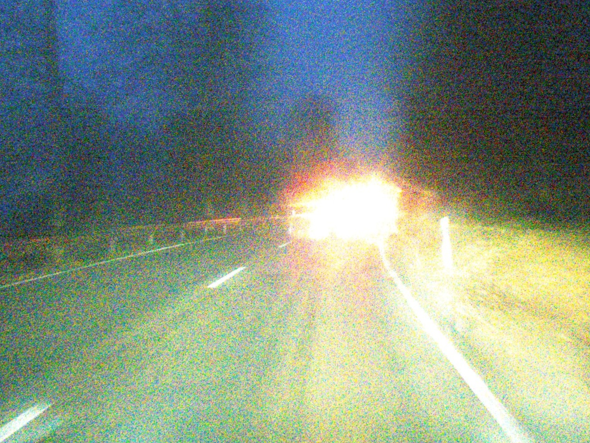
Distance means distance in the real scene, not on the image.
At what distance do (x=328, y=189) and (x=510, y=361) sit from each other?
2433 centimetres

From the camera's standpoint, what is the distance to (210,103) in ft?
153

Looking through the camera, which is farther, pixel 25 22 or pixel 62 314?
pixel 25 22

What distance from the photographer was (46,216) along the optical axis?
81.9 ft

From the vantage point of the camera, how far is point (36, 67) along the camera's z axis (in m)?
24.7

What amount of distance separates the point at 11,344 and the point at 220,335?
2.24 m

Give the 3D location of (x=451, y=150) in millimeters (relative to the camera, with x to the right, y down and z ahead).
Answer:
(9824, -4260, 46528)

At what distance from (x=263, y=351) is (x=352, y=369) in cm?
129

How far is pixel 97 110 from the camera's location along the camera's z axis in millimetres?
28774

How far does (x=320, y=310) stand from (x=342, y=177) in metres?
20.6

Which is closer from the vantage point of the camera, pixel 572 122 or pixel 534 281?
pixel 534 281

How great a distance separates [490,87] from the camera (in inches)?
1151

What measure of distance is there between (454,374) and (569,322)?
2.17 m

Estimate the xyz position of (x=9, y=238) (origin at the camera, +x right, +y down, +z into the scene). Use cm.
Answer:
(-547, 31, 1471)

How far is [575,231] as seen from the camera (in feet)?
39.3

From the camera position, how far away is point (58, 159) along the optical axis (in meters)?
25.1

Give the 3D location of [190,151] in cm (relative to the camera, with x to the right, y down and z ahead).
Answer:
(-647, -415, 4674)

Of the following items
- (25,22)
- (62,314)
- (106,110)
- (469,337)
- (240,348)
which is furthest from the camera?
(106,110)

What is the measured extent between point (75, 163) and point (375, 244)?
12.3 meters

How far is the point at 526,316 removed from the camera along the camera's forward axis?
9.11 meters

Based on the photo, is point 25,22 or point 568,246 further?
point 25,22

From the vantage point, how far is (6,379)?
22.3 feet

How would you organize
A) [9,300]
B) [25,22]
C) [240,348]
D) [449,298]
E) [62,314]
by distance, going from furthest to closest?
[25,22] > [9,300] > [449,298] > [62,314] > [240,348]
